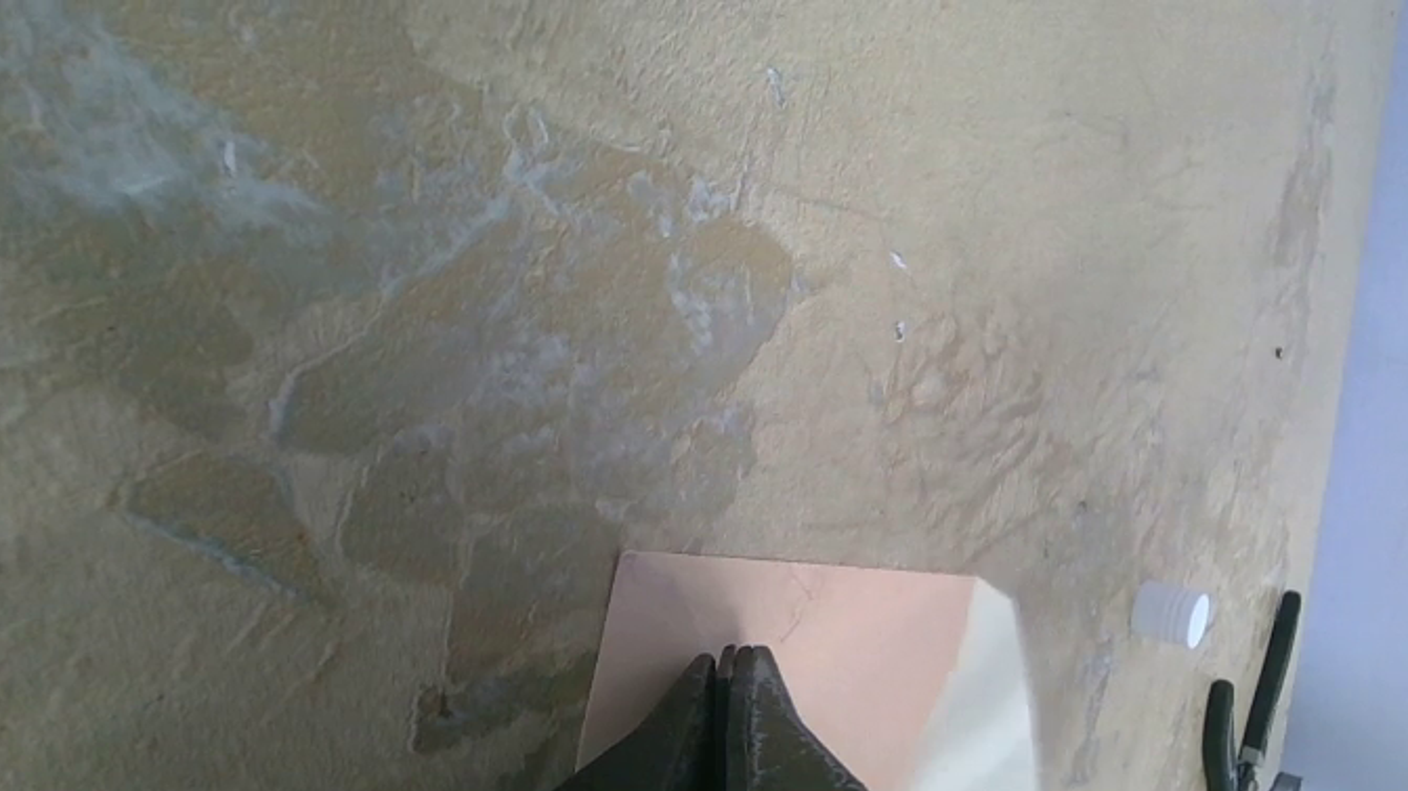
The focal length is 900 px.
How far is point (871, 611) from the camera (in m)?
0.19
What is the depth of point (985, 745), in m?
0.24
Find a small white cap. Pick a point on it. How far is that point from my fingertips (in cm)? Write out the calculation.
Where the fingertips would meet: at (728, 659), depth: about 14.8 cm
Small white cap: at (1174, 609), depth: about 30.8 cm
Ahead = object depth - fingertip depth = 30.8 - 14.8 = 16.0 cm
Right of the fingertips: about 14.4 cm
Down from the fingertips: about 0.9 cm
Straight-line distance = sqrt(ahead^2 + right^2 + down^2) = sqrt(16.0^2 + 14.4^2 + 0.9^2) = 21.5 cm
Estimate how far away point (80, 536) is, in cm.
8.2
